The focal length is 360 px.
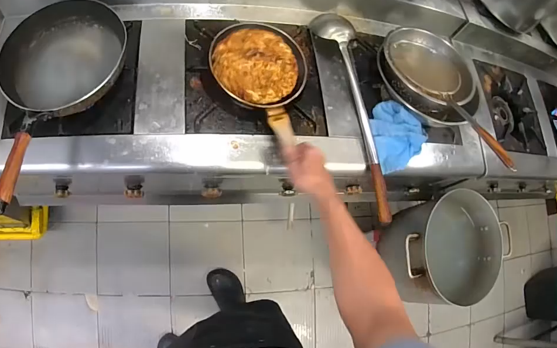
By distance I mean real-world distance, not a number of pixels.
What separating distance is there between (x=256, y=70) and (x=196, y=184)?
29.0 centimetres

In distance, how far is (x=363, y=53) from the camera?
860mm

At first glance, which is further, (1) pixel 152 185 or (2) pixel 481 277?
(2) pixel 481 277

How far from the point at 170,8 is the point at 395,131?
1.939 feet

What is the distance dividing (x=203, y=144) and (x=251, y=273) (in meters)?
0.586

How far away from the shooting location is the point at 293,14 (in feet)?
2.763

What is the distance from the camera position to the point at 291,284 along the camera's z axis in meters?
1.411

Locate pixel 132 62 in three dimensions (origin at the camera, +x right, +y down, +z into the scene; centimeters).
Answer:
(-30.5, -24.6, 70.3)

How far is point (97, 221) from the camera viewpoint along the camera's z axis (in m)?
1.287

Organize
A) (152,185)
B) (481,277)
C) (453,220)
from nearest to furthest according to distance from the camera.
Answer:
(152,185), (481,277), (453,220)

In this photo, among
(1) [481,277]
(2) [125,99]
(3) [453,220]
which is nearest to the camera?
(2) [125,99]

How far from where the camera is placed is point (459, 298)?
88.6 cm

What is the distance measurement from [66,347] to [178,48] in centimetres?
117.0

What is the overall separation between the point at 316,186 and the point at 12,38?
0.666 metres

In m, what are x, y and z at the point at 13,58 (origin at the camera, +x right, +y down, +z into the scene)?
(-0.521, -0.248, 0.557)

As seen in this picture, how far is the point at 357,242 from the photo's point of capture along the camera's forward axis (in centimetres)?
50.1

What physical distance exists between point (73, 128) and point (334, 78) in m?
0.584

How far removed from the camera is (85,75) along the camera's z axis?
626mm

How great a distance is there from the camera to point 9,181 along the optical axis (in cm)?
43.1

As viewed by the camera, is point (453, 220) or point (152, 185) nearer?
point (152, 185)

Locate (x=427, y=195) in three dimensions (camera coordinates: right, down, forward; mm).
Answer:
(480, 62, 1079)

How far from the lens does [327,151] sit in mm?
751
